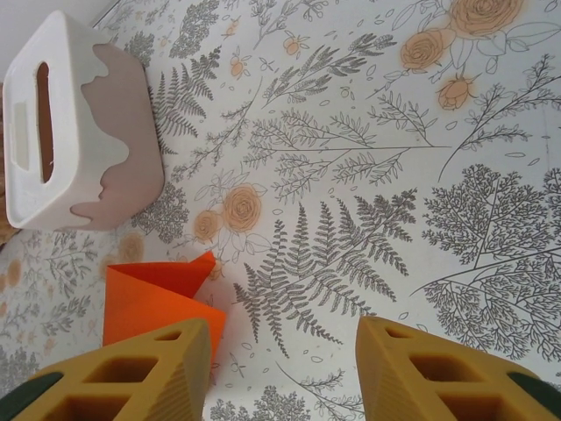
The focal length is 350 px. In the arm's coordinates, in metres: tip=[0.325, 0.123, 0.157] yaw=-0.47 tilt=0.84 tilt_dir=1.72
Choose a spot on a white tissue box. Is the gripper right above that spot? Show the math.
White tissue box: at (79, 124)
Going straight down, the gripper lands at: (408, 301)
Error right in the image: about -0.222 m
Error up in the image: about 0.136 m
Image right, in the arm's axes = (cos(yaw), sin(yaw)) = (cos(-0.47), sin(-0.47)) = (0.892, -0.453)
Image up, in the arm's axes = (-sin(yaw), cos(yaw)) = (0.453, 0.892)
Move = error right * image right + error up * image up = -0.222 * (0.892, -0.453) + 0.136 * (0.453, 0.892) = (-0.136, 0.222) m
Target = tip + move = (0.325, 0.123) + (-0.136, 0.222) = (0.189, 0.345) m
Distance to move = sqrt((-0.136)^2 + 0.222^2) = 0.260 m
Lined up (within 0.02 m)? 0.260 >= 0.02, so no
